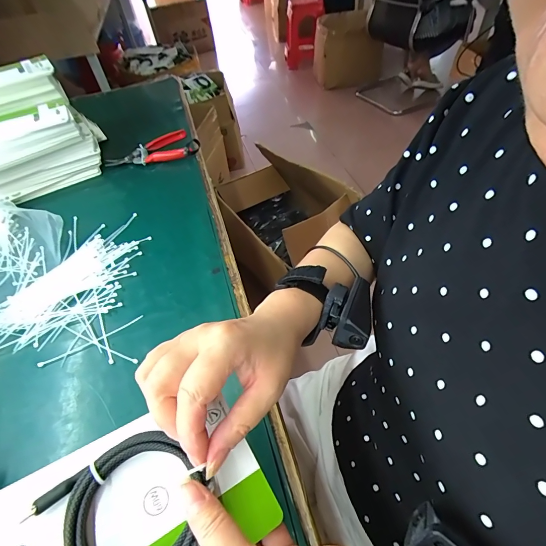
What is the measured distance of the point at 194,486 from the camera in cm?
18.8

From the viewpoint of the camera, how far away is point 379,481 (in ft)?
1.039

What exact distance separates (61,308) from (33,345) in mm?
51

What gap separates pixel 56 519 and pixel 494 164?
340mm

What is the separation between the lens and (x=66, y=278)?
42.5cm

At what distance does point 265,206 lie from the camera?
149.9 centimetres

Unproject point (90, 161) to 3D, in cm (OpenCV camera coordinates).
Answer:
(-32.4, -19.8, 57.8)

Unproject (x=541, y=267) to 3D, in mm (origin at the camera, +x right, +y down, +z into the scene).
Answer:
(134, -3, 162)

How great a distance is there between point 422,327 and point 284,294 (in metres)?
0.114

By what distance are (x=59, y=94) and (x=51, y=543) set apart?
651mm

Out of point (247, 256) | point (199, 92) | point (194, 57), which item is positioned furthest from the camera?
point (194, 57)

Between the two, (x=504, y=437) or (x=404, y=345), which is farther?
(x=404, y=345)

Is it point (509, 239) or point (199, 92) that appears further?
point (199, 92)

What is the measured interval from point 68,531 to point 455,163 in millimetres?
339

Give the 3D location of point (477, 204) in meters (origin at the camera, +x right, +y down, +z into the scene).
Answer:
(0.132, -0.044, 0.210)

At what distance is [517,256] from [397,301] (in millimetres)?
105

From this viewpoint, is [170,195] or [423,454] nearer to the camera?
[423,454]

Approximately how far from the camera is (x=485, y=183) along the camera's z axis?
0.210 meters

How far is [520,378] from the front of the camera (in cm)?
16.6

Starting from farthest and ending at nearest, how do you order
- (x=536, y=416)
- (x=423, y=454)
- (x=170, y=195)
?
(x=170, y=195) → (x=423, y=454) → (x=536, y=416)

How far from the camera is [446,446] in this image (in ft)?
0.656

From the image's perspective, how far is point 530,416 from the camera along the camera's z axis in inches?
6.18

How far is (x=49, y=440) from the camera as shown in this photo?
0.305 metres
